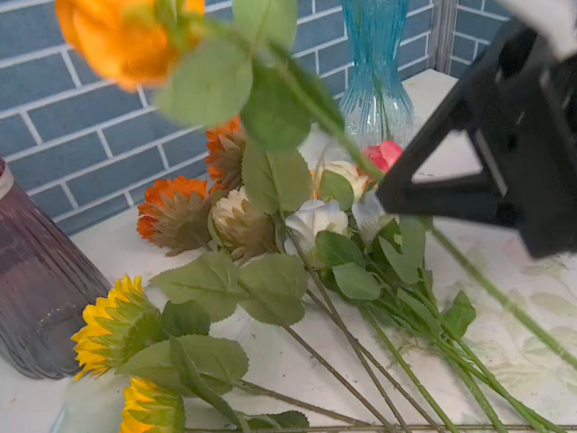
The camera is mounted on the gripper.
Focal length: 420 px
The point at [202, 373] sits 30.2 cm from the camera.
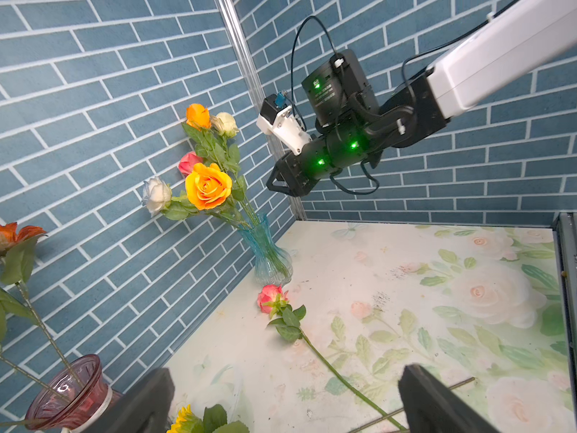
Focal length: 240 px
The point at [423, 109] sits 27.4 cm from the camera.
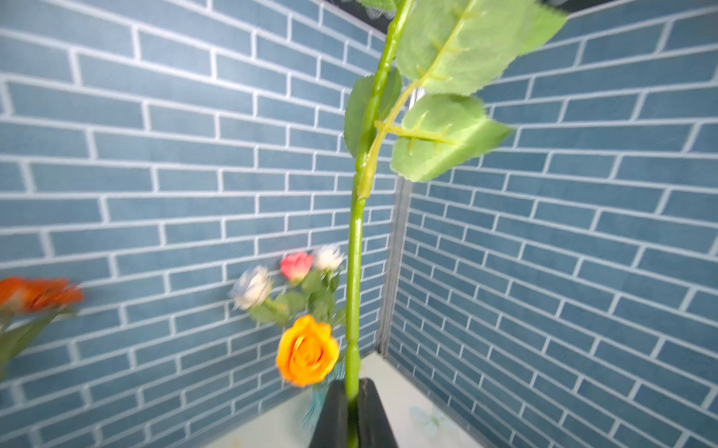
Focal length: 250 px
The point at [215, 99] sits 40.7 cm from the camera.
